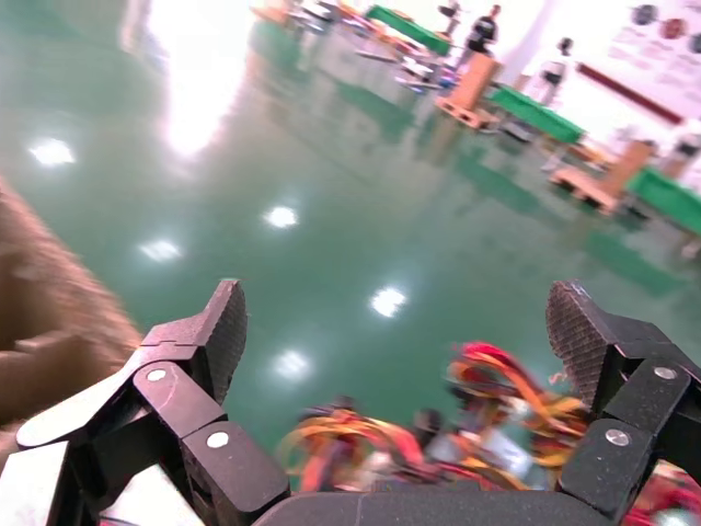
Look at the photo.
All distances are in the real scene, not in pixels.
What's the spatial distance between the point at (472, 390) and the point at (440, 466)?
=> That's roughly 10.0 cm.
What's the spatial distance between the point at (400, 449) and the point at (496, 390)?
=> That's roughly 9.8 cm.
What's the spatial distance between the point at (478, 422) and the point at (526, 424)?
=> That's roughly 3.7 cm.
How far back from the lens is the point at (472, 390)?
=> Depth: 38.2 cm.
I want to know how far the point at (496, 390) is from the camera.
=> That's 37.5 cm.
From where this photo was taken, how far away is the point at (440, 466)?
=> I'd estimate 29.4 cm.
